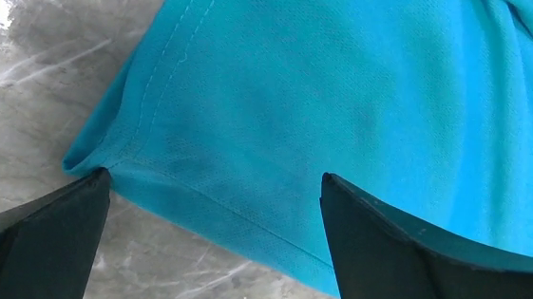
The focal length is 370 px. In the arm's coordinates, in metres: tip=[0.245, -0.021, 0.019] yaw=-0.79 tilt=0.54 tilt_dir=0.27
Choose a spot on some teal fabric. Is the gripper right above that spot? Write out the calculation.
Teal fabric: pixel (350, 42)
Where the gripper would land: (206, 166)
Error right in the picture ≈ 0.059 m
Error up in the picture ≈ 0.051 m
Picture right, in the arm's axes = (cos(yaw), sin(yaw)) = (cos(-0.79), sin(-0.79)) = (0.704, -0.710)
Picture up, in the arm's axes = (-sin(yaw), cos(yaw)) = (0.710, 0.704)
Move = error right × picture right + error up × picture up = 0.059 × (0.704, -0.710) + 0.051 × (0.710, 0.704) = (0.078, -0.006) m
Goal = tip + move = (0.245, -0.021) + (0.078, -0.006) = (0.323, -0.027) m
Distance to move = √(0.078² + (-0.006)²) = 0.078 m
Lined up (within 0.02 m)? 0.078 ≥ 0.02, so no
